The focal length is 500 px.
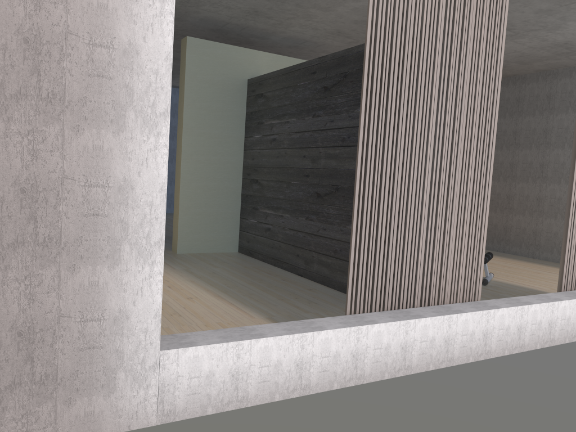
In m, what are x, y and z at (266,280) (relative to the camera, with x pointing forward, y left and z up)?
(4.69, 0.20, -0.61)

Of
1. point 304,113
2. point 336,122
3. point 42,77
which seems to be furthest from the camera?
point 304,113

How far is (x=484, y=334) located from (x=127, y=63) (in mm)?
2501

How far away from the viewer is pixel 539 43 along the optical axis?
19.5 feet

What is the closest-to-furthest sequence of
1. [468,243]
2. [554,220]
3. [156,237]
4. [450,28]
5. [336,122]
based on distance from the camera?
[156,237], [450,28], [468,243], [336,122], [554,220]

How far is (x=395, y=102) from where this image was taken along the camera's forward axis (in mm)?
2763

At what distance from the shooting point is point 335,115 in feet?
14.9

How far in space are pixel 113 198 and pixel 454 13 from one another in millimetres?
2257

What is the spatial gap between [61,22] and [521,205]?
290 inches

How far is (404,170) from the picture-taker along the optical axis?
2850mm

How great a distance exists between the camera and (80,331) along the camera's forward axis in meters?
1.84

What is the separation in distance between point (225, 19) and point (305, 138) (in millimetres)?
1965

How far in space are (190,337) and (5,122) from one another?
1.12 metres

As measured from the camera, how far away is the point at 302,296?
417 cm

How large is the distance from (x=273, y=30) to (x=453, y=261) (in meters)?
4.11

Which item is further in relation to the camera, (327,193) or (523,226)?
(523,226)

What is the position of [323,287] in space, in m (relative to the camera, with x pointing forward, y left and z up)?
(4.56, -0.33, -0.66)

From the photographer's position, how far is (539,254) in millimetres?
7365

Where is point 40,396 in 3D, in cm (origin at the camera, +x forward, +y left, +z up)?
(179, 89, -65)

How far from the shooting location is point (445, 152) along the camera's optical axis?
3004 millimetres

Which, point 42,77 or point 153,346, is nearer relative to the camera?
point 42,77

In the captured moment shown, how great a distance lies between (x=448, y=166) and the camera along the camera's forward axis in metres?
3.03

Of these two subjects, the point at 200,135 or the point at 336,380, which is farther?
the point at 200,135
